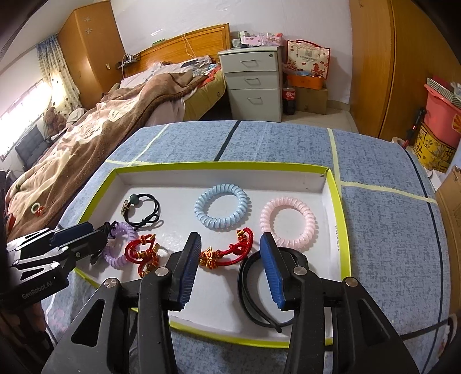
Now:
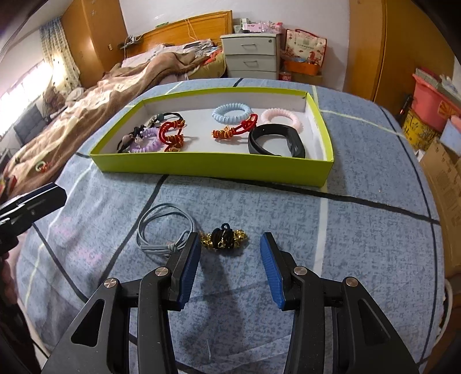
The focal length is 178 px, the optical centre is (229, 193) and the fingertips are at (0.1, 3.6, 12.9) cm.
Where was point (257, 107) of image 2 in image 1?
[257, 187]
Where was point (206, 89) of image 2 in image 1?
[187, 163]
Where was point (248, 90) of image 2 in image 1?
[243, 166]
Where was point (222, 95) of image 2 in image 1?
[208, 172]
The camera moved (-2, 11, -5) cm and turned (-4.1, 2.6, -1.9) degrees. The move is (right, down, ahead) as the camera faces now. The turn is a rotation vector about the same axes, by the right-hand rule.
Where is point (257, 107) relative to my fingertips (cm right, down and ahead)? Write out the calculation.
Same point in image 1: (257, 187)
Lens distortion: too large to triangulate
Depth by eye ≈ 23.8 cm
Right of the camera ≈ 4.2 cm
Down from the camera ≈ -12.7 cm
Offset = (right, down, depth) − fingertips = (4.2, -12.7, 23.8) − (0.1, 3.6, 12.9) = (4.1, -16.3, 10.9) cm
Between the fingers? no
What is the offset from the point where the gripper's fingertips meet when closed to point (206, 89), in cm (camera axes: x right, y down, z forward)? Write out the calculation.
Same point in image 1: (187, 163)
Lens distortion: too large to triangulate
Depth by eye ≈ 23.6 cm
Right of the camera ≈ -3.5 cm
Down from the camera ≈ -15.8 cm
Offset = (right, down, depth) − fingertips = (-3.5, -15.8, 23.6) − (0.1, 3.6, 12.9) = (-3.6, -19.4, 10.7) cm
Between the fingers? no
